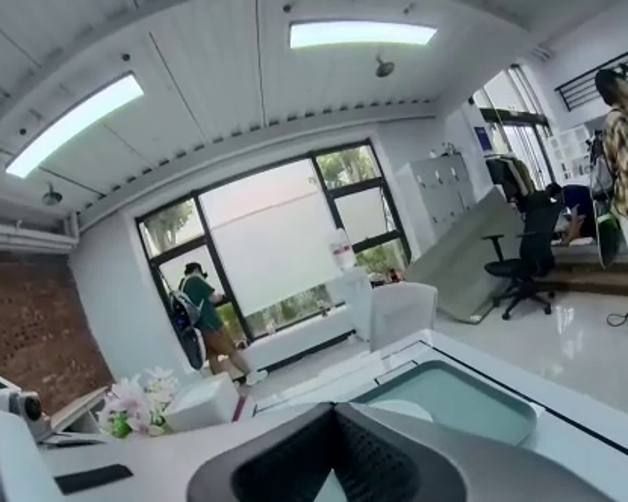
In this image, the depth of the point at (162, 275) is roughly 10.0 feet.
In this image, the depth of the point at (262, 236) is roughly 10.5 feet.
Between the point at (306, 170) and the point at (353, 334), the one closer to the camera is the point at (353, 334).
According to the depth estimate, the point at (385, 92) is 9.5 feet from the camera.
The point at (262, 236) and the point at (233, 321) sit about 4.1 feet from each other.
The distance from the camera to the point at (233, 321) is 9.9 feet.
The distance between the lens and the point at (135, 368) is 8.3 feet.
